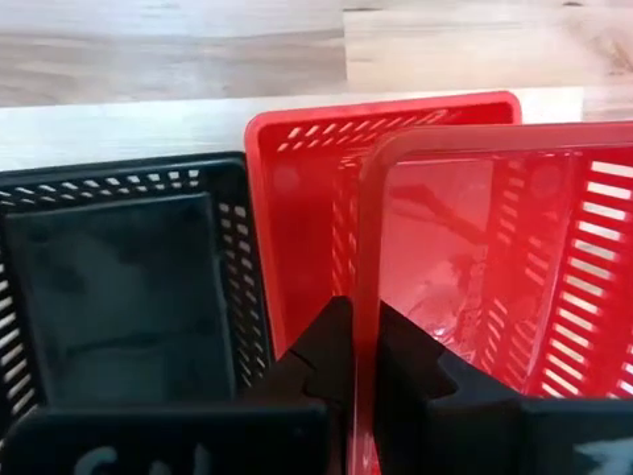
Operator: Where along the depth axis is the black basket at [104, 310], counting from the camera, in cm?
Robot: Approximately 19.0 centimeters.
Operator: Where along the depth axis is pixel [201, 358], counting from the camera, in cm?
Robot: Approximately 20.5 centimeters.
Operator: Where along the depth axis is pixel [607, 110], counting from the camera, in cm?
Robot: Approximately 26.0 centimeters.
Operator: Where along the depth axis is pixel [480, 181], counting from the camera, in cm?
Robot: Approximately 15.5 centimeters.
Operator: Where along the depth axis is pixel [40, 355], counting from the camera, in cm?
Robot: Approximately 18.4 centimeters.
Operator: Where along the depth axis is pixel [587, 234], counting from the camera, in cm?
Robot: Approximately 15.2 centimeters.
